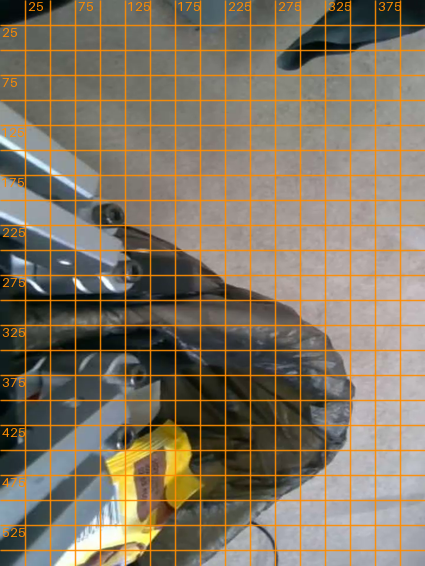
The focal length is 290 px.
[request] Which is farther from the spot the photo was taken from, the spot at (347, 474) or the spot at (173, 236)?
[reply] I think the spot at (347, 474).
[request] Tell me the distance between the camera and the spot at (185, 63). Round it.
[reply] Roughly 41 cm.
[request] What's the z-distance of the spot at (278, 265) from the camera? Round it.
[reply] 55 cm or so.
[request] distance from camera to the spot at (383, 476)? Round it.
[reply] I'd estimate 91 cm.
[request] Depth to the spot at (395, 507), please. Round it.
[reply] Approximately 100 cm.
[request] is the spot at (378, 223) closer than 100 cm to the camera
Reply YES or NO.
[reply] YES
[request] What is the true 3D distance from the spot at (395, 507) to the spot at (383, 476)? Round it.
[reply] Around 20 cm.
